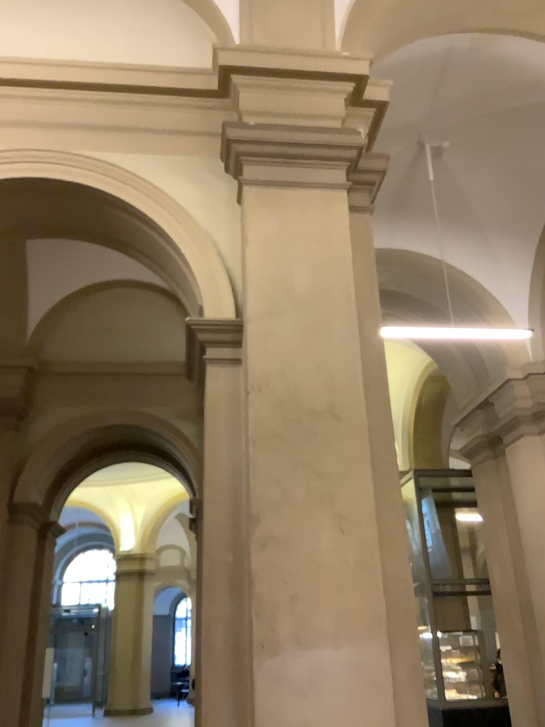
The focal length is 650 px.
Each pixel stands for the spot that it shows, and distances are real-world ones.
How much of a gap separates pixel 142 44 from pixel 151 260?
1.33 meters

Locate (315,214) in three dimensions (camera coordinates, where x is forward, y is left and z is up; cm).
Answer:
(332, -22, 76)

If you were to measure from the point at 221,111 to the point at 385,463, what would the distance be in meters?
2.15

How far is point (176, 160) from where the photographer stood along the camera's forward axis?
358 centimetres

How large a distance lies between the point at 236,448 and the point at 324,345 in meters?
0.62

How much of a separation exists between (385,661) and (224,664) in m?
0.66

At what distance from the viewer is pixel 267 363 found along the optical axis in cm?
297

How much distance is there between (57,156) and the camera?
3516 millimetres

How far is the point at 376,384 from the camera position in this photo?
3134mm

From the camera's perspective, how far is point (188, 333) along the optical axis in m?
3.23

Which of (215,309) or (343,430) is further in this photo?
(215,309)

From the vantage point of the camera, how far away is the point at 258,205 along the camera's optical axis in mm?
3307

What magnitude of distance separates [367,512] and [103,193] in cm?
212

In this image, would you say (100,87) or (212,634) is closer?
(212,634)

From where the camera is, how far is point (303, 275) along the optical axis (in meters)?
3.17

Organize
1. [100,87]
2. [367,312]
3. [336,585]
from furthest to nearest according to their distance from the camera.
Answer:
[100,87] → [367,312] → [336,585]

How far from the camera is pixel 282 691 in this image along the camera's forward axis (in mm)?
2443

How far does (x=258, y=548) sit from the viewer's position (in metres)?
2.72

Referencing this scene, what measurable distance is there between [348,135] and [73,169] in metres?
1.48

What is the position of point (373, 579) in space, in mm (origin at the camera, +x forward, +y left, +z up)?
(2667, -412, -880)

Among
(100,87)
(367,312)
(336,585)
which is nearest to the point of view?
(336,585)

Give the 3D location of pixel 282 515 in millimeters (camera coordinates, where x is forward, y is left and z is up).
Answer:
(2698, -41, -626)
